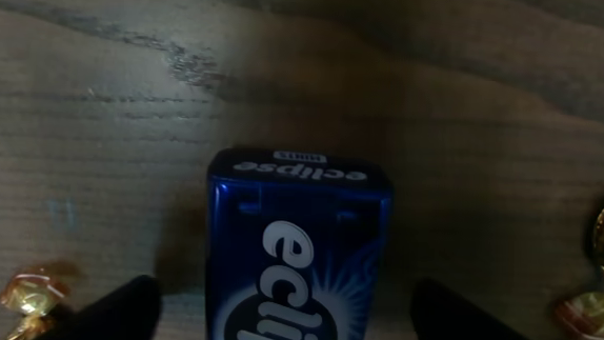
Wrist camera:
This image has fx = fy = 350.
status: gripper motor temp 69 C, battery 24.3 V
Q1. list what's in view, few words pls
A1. blue eclipse mints tin, shiny gold wrapped items, dark gripper tips, wooden surface

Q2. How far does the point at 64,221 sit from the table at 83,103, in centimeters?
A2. 3.5 centimetres

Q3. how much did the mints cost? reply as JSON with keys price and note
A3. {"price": null, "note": "can't tell the price from a photo"}

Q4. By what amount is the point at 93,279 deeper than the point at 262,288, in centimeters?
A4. 2.7 centimetres

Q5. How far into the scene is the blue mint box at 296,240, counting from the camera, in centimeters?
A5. 7.2 centimetres

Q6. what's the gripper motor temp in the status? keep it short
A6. 69 C

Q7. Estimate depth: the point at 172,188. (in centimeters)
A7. 9.3 centimetres

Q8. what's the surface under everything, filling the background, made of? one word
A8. wood

